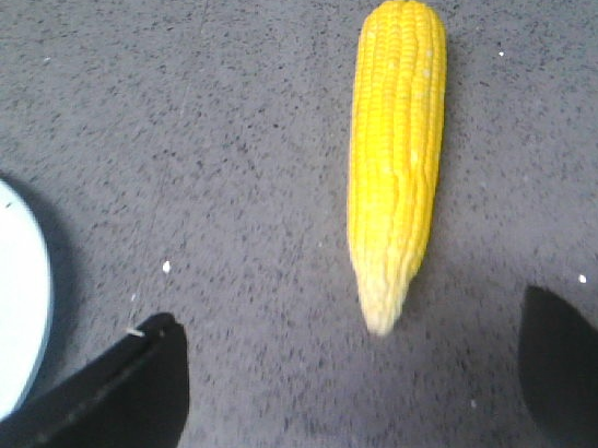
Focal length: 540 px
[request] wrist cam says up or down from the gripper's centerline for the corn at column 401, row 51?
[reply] up
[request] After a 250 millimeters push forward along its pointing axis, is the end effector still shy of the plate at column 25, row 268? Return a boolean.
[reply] false
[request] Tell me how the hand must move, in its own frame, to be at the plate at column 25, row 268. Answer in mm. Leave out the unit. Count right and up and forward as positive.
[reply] [-170, -61, 152]
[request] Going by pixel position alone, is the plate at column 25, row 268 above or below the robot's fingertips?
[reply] above
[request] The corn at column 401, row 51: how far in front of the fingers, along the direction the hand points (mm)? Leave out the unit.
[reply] 201
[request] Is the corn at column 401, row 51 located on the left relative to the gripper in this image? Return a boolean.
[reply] false
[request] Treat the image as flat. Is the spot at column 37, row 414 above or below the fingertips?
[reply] below
